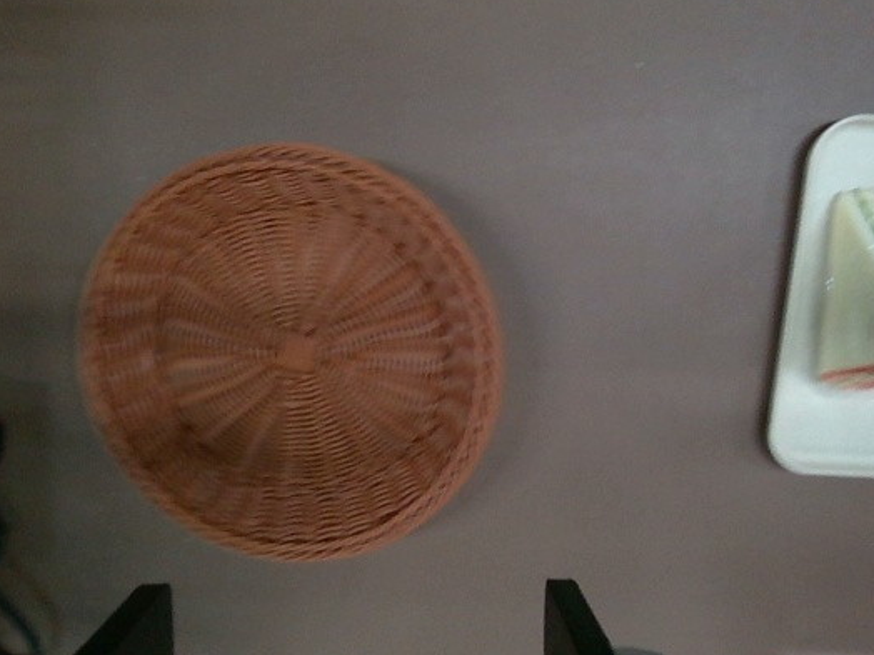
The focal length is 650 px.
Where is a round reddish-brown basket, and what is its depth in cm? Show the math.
Location: (292, 340)
Endpoints: (140, 200), (442, 502)
Apparent size = sqrt((442 - 140)^2 + (502 - 200)^2) = 427 px
Real size: about 28.8 cm
Distance from the camera = focal length * real size / apparent size = 650 * 28.8 / 427 = 43.8 cm
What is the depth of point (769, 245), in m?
0.472
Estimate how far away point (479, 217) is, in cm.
47.3
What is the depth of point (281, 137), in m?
0.466
